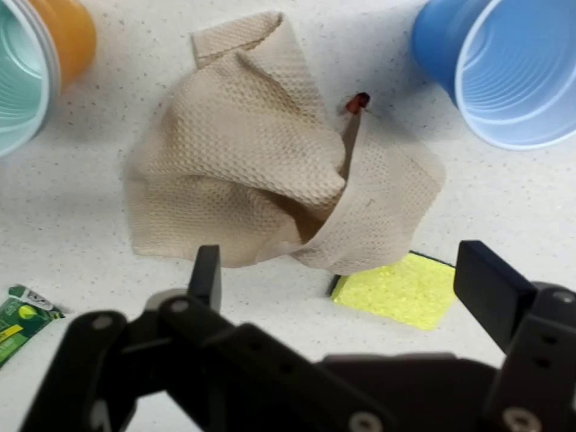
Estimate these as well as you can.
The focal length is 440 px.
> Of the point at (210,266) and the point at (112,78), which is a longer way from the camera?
The point at (112,78)
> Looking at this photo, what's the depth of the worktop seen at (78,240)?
15.1 in
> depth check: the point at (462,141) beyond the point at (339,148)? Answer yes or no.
Yes
